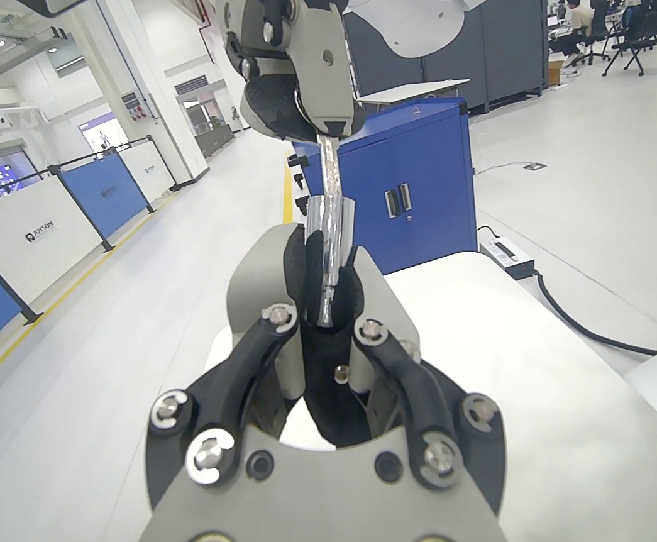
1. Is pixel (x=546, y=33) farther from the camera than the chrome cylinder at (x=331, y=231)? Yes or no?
Yes.
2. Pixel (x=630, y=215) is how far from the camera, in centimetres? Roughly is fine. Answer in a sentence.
Pixel (x=630, y=215) sits 148 centimetres from the camera.
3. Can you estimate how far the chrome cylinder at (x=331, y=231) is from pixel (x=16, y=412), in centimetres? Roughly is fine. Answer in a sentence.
A straight line from pixel (x=16, y=412) to the chrome cylinder at (x=331, y=231) would be 253 centimetres long.
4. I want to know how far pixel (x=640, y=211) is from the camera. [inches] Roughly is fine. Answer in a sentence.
Looking through the camera, pixel (x=640, y=211) is about 58 inches away.
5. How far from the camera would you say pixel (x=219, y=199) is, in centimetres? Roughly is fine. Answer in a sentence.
The distance between the lens and pixel (x=219, y=199) is 433 centimetres.
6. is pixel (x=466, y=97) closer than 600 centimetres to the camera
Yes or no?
Yes.
